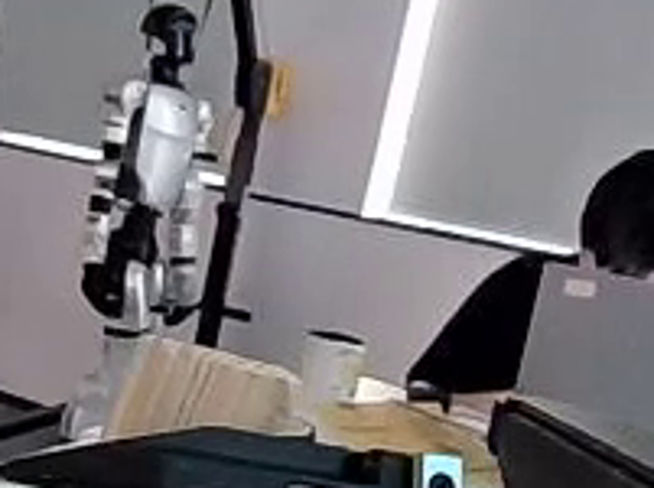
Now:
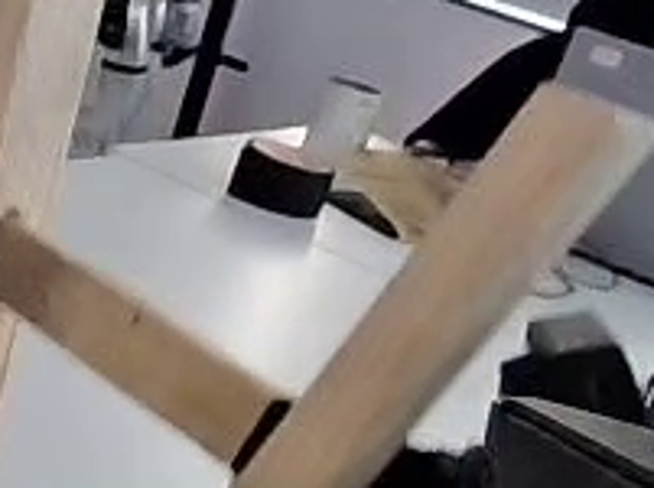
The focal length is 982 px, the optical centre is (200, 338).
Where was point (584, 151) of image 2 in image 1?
moved
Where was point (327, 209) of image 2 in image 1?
hidden
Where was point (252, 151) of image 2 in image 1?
hidden
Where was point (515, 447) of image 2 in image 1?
on the gripper
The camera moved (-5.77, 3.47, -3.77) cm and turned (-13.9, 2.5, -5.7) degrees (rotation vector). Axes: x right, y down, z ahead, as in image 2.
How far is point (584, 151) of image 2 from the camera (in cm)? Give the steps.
Match in image 1: it moved, so can't triangulate
Estimated depth ≈ 21.3 cm
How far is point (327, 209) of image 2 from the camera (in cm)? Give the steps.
Match in image 1: hidden, so can't triangulate
Estimated depth ≈ 97.1 cm
